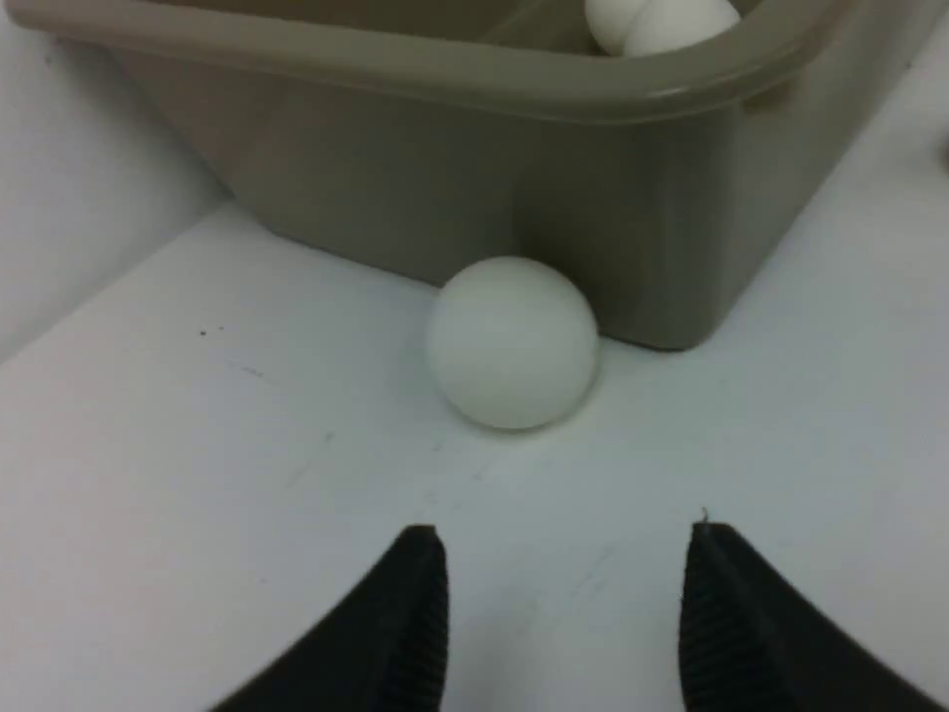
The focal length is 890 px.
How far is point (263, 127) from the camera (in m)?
0.221
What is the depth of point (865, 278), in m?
0.216
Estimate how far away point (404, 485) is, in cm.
19.1
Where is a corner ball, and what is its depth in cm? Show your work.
Position in the image: (511, 342)
Edges: (485, 259), (539, 428)
Apparent size = √((539 - 485)² + (428 - 259)²) = 177 px
True size ≈ 4.0 cm
Distance from the camera = focal length · true size / apparent size = 890 · 4.0 / 177 = 20.1 cm
